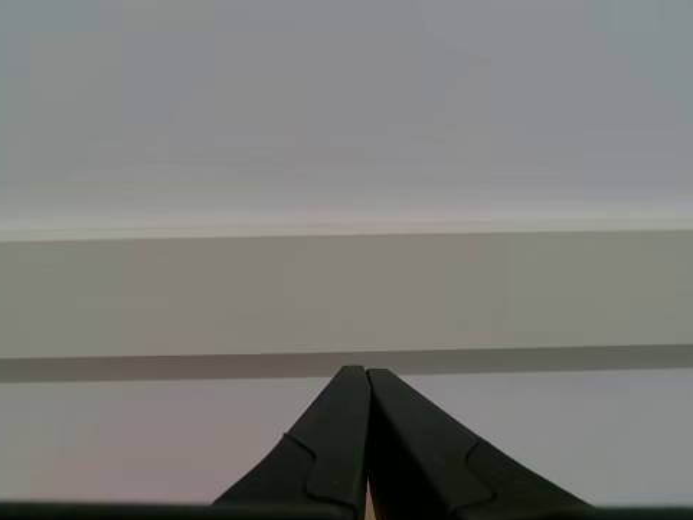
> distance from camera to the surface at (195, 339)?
~432 mm
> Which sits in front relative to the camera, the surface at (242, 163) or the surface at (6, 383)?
the surface at (242, 163)
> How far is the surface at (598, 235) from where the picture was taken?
~390 mm
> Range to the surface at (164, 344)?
~431 mm
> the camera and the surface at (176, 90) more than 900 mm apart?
no
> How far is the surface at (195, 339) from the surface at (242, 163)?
~153 mm
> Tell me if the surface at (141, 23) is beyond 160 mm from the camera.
yes
